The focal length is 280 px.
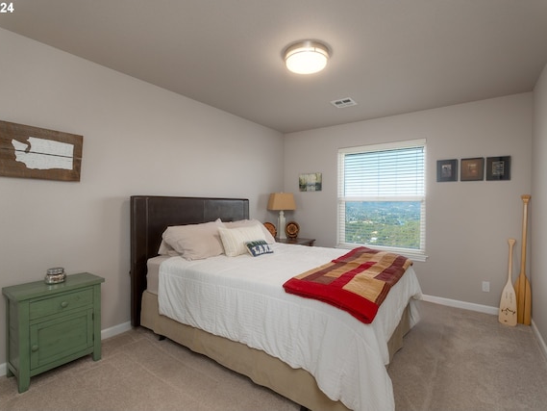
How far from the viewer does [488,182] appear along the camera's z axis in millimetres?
3215

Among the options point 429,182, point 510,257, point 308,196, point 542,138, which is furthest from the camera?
point 308,196

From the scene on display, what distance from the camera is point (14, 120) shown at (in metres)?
2.11

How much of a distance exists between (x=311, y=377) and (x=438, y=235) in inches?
108

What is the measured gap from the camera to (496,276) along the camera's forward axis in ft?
10.4

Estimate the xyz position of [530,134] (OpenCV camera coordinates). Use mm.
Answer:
(2804, -776, 3001)

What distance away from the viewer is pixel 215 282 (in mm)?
2130

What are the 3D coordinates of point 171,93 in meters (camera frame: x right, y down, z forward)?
(-1.14, -1.25, 3.14)

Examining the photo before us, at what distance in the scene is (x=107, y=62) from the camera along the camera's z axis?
2.51 meters

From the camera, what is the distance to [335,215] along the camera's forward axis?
4379 millimetres

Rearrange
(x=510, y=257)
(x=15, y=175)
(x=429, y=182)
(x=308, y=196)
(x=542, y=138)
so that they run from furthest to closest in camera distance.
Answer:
(x=308, y=196) → (x=429, y=182) → (x=510, y=257) → (x=542, y=138) → (x=15, y=175)

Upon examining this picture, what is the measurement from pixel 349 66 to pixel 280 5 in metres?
1.00

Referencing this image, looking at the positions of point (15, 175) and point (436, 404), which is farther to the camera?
point (15, 175)

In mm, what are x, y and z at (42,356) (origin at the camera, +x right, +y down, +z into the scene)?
(-1609, 1054, 1976)

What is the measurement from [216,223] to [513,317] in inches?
130

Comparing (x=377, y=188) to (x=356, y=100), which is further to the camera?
(x=377, y=188)

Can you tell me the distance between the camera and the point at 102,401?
1796mm

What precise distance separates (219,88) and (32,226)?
6.86ft

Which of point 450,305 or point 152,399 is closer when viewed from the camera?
point 152,399

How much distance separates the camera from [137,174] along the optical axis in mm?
2851

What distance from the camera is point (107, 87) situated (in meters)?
2.61

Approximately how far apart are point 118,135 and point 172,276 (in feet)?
4.77

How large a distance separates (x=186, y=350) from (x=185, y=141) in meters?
2.20
